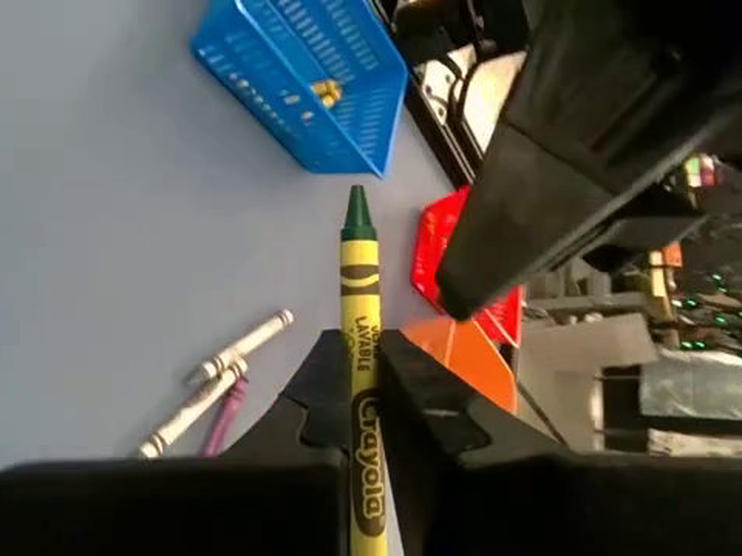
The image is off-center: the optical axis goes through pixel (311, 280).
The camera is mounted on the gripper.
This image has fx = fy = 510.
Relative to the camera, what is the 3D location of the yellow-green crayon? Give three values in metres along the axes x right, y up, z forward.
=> (0.011, 0.006, 0.109)
